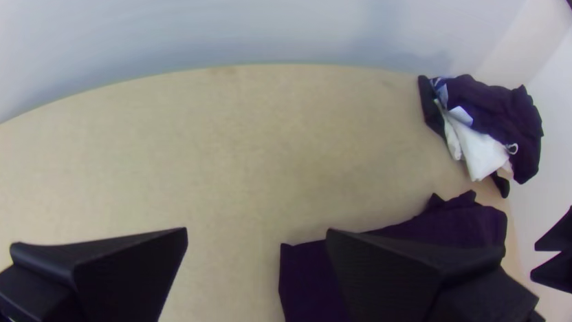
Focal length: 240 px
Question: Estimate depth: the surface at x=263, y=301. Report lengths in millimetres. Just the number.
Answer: 212

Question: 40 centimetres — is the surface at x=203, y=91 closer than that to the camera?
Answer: yes

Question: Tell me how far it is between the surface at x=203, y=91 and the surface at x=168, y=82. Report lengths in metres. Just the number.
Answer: 0.061

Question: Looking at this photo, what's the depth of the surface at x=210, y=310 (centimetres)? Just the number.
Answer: 19.6

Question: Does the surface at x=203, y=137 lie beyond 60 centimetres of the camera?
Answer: no

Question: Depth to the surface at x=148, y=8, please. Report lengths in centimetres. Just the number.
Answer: 24.8

